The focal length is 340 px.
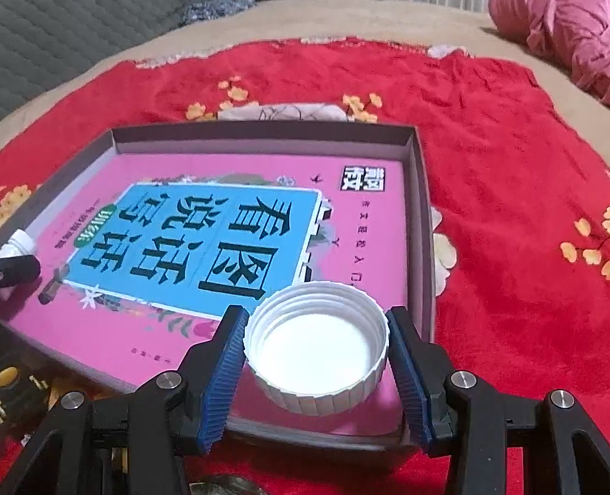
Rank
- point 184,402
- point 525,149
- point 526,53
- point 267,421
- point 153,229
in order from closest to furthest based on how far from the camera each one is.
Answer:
point 184,402, point 267,421, point 153,229, point 525,149, point 526,53

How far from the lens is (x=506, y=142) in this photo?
0.279m

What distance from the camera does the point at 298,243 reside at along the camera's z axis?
20.2 centimetres

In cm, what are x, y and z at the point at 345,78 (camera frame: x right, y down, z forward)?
(5.2, -22.0, 40.7)

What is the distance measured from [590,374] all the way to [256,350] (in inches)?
6.66

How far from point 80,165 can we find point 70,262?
0.409 ft

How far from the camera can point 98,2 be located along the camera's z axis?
2.307ft

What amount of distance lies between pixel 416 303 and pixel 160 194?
0.681 ft

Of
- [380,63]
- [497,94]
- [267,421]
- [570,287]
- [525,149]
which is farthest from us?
[380,63]

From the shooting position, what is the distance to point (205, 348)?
91 millimetres

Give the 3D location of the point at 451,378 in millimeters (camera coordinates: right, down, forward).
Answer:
(35, 32, 73)

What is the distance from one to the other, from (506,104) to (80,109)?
63.3 centimetres

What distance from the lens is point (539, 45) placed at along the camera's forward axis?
1.800 feet

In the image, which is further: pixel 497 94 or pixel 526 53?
pixel 526 53

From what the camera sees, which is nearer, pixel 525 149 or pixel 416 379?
pixel 416 379

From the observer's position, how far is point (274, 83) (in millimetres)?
384

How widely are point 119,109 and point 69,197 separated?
221mm

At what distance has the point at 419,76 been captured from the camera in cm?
41.8

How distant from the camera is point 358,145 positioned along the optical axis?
26.2 cm

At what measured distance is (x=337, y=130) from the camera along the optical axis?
10.26 inches

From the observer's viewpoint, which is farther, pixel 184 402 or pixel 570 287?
pixel 570 287

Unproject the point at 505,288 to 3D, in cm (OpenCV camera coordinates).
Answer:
(11.1, 2.5, 16.7)

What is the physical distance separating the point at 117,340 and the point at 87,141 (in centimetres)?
31.2
